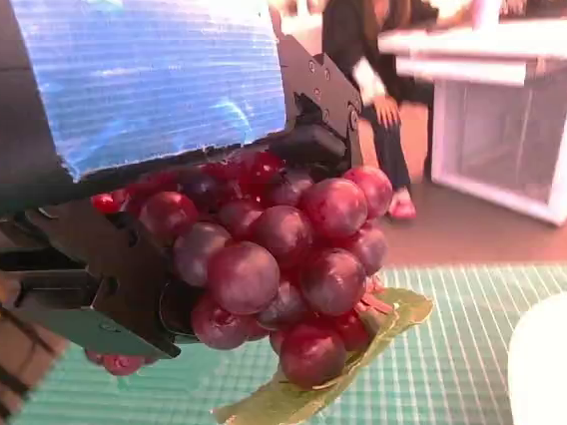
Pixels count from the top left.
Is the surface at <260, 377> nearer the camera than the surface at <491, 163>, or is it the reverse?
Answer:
surface at <260, 377>
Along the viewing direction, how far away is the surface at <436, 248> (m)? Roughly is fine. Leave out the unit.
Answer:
1.4
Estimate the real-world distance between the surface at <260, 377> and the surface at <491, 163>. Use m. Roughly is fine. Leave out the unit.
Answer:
1.6
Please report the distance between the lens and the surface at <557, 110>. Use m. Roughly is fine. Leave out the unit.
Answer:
1.3
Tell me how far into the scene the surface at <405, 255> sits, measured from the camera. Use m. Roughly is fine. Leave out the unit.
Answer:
1.4
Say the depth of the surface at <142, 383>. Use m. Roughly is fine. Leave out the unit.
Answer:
0.3
